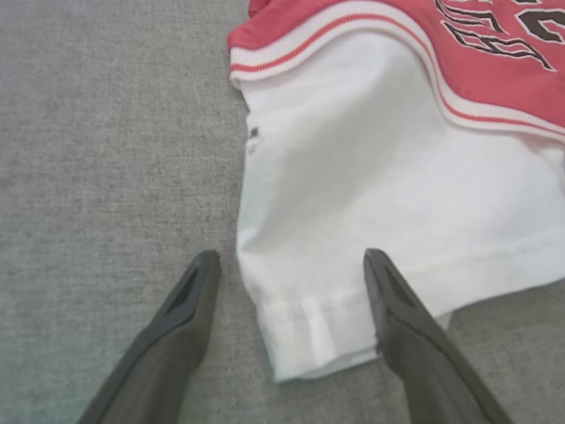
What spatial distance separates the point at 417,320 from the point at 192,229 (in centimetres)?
6.3

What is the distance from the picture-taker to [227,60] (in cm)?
14.9

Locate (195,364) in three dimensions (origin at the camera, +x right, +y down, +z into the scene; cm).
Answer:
(-1.9, 3.4, 7.9)

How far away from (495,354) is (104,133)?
0.448ft

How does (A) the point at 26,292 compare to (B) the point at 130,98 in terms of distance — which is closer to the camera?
(A) the point at 26,292

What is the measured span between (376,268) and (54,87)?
11.7cm

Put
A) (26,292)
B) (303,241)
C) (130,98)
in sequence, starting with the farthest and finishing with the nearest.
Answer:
1. (130,98)
2. (303,241)
3. (26,292)

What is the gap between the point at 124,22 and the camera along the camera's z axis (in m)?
0.150

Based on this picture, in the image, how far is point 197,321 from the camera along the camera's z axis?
0.253ft

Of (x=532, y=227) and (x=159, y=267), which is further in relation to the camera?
(x=532, y=227)

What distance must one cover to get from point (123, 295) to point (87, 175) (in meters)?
0.039

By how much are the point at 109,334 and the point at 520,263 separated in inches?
4.68

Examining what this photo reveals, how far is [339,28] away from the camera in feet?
0.400

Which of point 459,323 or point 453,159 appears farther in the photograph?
point 453,159

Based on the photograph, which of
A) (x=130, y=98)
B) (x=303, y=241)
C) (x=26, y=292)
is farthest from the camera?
(x=130, y=98)

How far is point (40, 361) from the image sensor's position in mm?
77

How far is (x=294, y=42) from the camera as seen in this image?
131mm

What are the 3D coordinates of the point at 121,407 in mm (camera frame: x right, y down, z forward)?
(-27, 33, 60)

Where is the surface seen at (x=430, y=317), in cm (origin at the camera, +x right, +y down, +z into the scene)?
(3.2, 2.3, 7.7)

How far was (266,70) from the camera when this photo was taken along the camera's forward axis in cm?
13.2

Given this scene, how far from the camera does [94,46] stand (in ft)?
0.449

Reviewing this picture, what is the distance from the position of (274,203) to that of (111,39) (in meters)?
0.099

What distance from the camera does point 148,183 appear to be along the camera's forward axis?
0.108 m
